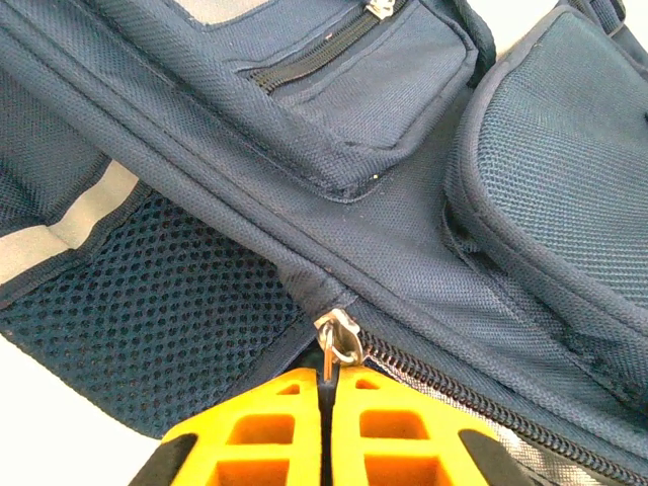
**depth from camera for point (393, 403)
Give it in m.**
0.07 metres

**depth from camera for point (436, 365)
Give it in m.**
0.11 metres

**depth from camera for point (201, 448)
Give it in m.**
0.06 metres

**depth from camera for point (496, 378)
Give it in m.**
0.11 metres

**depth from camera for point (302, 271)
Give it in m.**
0.10 metres

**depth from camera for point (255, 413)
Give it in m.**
0.07 metres

